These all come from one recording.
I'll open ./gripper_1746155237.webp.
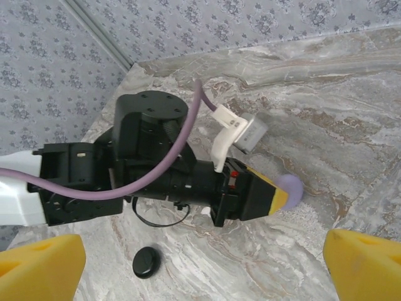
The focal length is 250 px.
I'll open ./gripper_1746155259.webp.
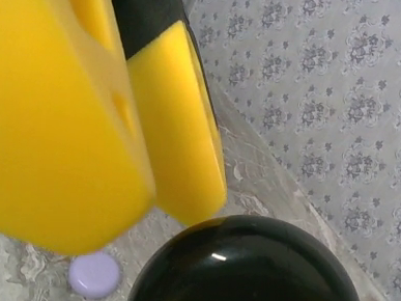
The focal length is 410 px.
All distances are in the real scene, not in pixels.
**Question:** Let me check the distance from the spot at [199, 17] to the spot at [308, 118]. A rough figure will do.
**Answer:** 0.33 meters

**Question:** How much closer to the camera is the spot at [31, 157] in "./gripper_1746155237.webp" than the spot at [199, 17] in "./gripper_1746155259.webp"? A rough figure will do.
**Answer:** 0.60 meters

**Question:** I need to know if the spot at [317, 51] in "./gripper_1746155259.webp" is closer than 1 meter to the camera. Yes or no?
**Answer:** yes

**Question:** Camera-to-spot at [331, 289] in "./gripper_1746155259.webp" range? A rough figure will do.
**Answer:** 0.07 meters

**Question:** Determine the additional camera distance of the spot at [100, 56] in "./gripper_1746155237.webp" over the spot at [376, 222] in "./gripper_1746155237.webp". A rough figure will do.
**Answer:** 0.55 meters

